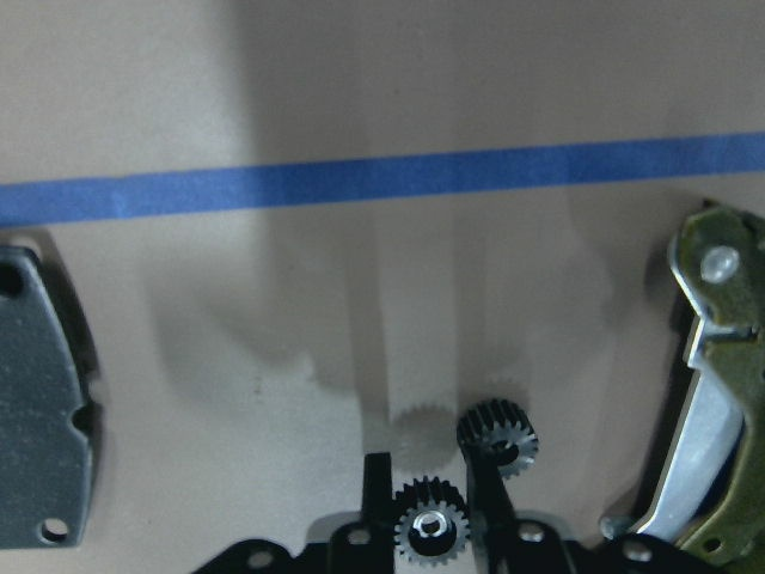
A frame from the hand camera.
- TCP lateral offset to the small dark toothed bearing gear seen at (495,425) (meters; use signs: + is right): +0.017
